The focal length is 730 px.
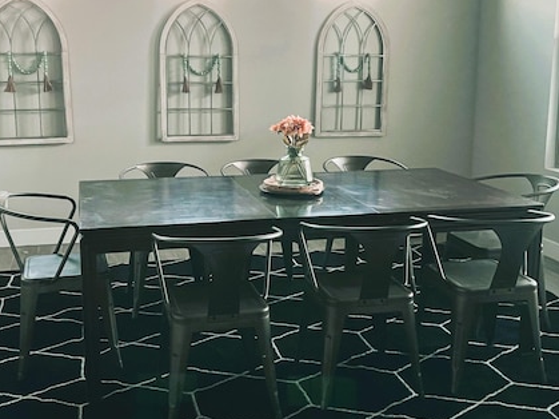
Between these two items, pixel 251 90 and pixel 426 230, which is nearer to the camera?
pixel 426 230

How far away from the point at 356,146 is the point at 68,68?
7.63ft

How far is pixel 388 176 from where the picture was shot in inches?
169

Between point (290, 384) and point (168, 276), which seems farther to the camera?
point (168, 276)

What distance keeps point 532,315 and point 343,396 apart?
92 cm

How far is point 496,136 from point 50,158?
3.50 m

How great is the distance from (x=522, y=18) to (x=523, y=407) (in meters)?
3.35

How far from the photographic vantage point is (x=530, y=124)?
17.7 feet

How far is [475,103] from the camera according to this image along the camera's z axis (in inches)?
241

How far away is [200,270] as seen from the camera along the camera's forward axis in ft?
13.4

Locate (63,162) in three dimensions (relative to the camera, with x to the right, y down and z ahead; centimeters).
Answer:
(-161, -36, 552)

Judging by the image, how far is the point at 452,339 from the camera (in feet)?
10.5

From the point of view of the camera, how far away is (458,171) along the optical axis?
6248mm

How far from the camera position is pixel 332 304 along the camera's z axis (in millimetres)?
3042

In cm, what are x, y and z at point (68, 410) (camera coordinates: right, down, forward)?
(-86, 82, 308)

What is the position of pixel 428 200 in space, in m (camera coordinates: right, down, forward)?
(0.74, -0.04, 3.61)

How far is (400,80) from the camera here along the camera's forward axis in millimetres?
5946

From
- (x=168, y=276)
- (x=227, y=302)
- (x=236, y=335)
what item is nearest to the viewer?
(x=227, y=302)

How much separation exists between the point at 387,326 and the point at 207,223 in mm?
1326

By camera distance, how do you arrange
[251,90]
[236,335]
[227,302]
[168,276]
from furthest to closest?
[251,90] → [168,276] → [236,335] → [227,302]

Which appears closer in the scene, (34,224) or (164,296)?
(164,296)

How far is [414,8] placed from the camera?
5.85m

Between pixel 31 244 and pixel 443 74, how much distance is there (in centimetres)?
355
